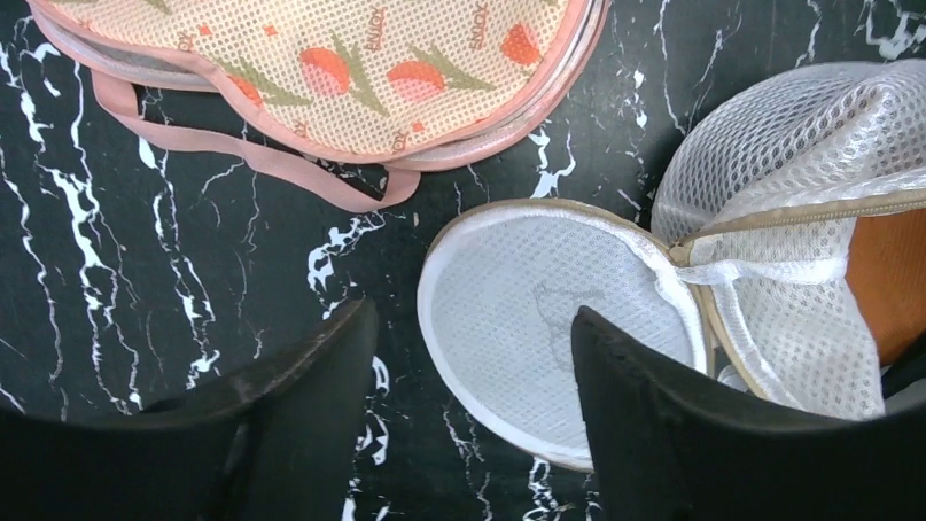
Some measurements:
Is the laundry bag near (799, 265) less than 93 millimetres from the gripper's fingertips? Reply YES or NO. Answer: NO.
